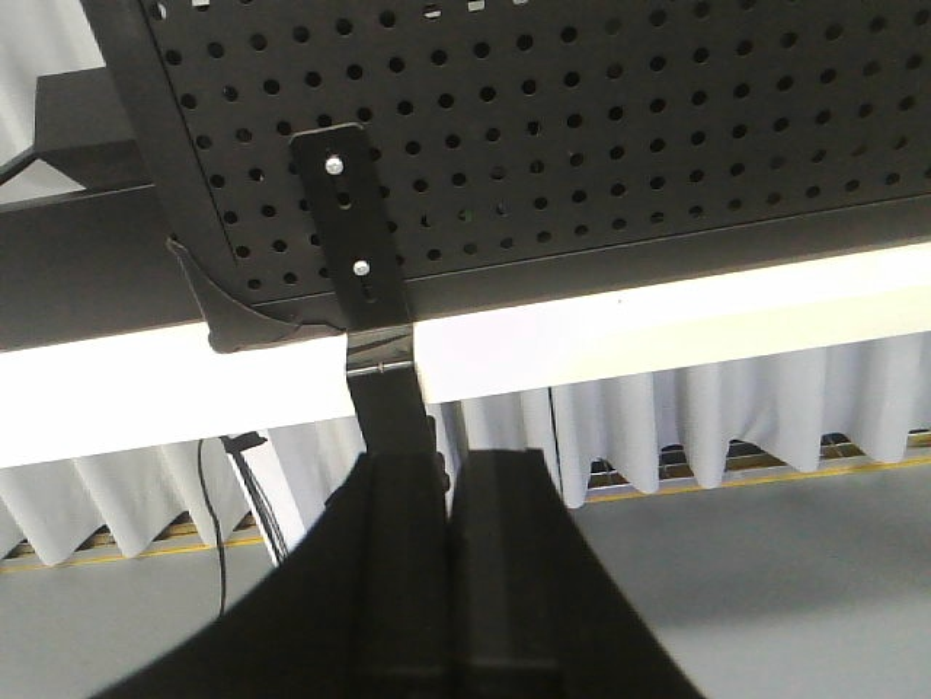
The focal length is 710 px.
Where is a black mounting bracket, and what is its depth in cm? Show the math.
Pixel: (338, 174)
Opposite edges: (338, 299), (403, 284)
Size in the image = sqrt((403 - 338)^2 + (299 - 284)^2) = 67 px
Physical size: about 3.0 cm
Distance = focal length * physical size / size in the image = 710 * 3.0 / 67 = 31.8 cm
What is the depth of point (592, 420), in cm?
127.8
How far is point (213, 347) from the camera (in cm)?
34.0
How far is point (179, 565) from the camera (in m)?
1.361
